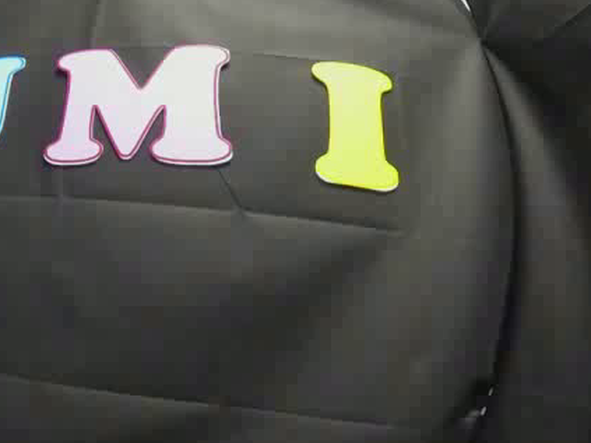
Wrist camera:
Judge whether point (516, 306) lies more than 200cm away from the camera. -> no
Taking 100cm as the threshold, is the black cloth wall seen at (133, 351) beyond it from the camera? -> no
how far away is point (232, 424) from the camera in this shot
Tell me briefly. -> Approximately 69.8cm.
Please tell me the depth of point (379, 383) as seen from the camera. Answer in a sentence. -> Point (379, 383) sits about 75.8cm away.
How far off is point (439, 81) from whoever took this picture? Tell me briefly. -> Roughly 100.0cm.
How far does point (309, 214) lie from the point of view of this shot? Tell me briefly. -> Roughly 84.0cm from the viewpoint.
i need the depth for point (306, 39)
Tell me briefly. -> Roughly 98.8cm.
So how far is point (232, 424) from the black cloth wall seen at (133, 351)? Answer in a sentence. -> The distance is about 22.6cm.
